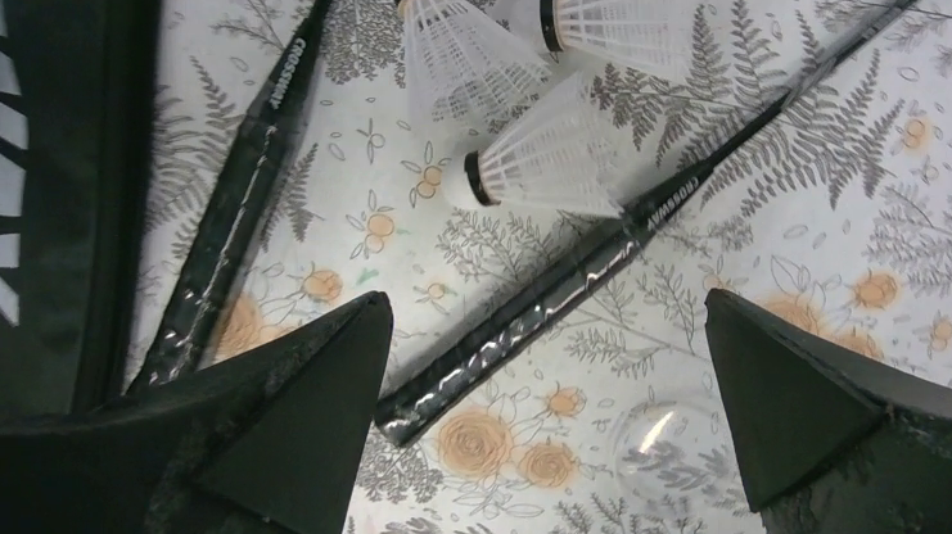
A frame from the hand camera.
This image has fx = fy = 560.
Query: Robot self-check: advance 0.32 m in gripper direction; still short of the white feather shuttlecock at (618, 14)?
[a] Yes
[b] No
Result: b
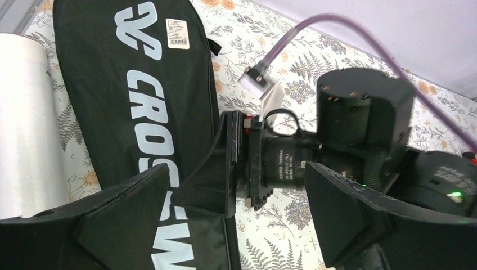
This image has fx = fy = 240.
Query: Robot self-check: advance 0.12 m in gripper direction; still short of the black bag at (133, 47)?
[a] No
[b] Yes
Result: b
